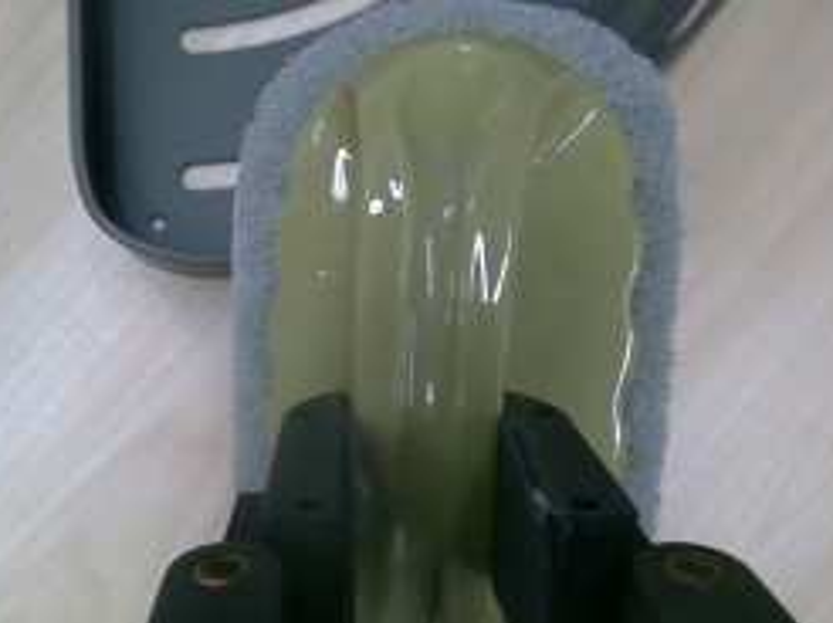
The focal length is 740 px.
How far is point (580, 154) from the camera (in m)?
0.10
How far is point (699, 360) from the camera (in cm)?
25.0
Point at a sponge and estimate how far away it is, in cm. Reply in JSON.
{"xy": [540, 38], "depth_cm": 10.5}
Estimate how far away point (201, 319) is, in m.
0.23
